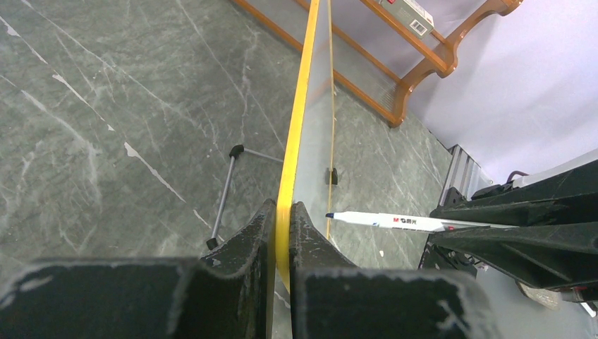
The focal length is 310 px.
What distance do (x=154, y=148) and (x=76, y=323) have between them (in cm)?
37.6

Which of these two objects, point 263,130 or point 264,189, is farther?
point 263,130

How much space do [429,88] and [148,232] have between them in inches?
28.76

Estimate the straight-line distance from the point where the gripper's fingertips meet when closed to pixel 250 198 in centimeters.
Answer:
26.8

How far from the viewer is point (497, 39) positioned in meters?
0.649

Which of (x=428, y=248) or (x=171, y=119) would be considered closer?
(x=171, y=119)

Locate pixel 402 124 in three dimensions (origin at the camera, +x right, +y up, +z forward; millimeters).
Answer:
(247, 111, 719)

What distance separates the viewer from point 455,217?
19.7 centimetres

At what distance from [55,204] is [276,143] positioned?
28.6 cm

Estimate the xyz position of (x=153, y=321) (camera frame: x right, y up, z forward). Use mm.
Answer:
(-15, -15, 31)

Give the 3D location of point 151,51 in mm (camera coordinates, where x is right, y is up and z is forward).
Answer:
(-213, 173, 438)

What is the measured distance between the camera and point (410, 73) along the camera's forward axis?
2.368 feet

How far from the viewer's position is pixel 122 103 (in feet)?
1.239

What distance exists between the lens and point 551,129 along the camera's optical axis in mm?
693

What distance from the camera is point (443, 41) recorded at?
67.1 cm

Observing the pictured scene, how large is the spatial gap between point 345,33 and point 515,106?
43.9 cm

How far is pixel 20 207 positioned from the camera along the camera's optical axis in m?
0.277

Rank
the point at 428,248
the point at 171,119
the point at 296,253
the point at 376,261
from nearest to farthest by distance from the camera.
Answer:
1. the point at 296,253
2. the point at 171,119
3. the point at 376,261
4. the point at 428,248

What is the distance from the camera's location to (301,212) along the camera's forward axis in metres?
0.120

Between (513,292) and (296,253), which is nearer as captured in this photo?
(296,253)

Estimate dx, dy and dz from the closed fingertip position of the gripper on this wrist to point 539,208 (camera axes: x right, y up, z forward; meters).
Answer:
(0.150, -0.005, 0.029)

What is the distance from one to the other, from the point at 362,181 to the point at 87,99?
424mm

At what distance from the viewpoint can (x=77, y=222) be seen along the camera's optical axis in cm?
29.4

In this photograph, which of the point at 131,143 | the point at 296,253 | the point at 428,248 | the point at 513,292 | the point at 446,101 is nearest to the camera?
the point at 296,253

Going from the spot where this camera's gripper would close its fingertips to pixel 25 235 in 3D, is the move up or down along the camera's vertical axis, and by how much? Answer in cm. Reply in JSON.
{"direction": "down", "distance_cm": 4.0}

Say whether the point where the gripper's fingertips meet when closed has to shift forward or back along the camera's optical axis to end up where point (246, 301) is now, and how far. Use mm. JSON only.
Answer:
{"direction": "back", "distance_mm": 98}

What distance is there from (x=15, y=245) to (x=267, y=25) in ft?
1.717
